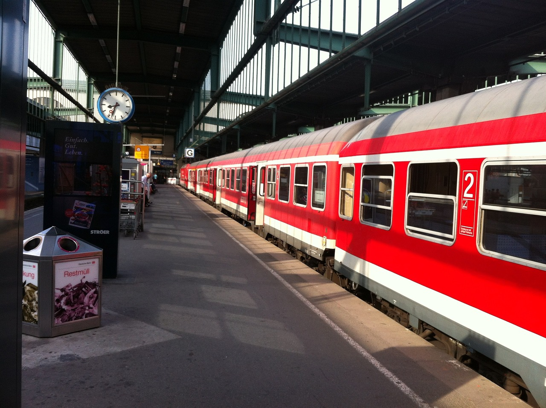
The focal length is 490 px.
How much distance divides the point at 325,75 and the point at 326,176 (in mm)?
9146

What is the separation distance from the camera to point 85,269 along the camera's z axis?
612cm

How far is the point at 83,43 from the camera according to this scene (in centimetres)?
3678

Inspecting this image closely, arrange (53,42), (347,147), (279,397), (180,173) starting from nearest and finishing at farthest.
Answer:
(279,397) → (347,147) → (53,42) → (180,173)

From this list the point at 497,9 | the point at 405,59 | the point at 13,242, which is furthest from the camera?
the point at 405,59

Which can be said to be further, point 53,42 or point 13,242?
point 53,42

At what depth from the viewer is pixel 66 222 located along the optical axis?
29.0ft

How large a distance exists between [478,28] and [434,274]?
344 inches

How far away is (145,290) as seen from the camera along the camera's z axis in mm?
8430

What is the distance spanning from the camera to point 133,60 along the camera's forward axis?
42.9 metres

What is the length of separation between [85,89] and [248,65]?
1970 cm

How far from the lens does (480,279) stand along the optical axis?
4.89 m

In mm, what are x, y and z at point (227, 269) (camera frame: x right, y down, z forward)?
(-1008, 1443, 10773)

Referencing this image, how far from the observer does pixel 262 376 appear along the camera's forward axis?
16.3ft

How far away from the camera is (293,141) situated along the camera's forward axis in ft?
44.1

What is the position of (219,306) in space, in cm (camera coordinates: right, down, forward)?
(-84, 161, 764)

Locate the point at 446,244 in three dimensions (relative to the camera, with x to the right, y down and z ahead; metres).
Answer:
(1.96, 0.45, 5.47)

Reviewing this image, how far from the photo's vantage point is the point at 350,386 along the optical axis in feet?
15.8

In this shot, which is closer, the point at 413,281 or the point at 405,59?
the point at 413,281

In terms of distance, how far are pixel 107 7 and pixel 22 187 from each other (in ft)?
107

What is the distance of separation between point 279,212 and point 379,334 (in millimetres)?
7606

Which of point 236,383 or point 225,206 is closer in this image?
point 236,383

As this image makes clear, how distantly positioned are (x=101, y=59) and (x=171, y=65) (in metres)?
6.30
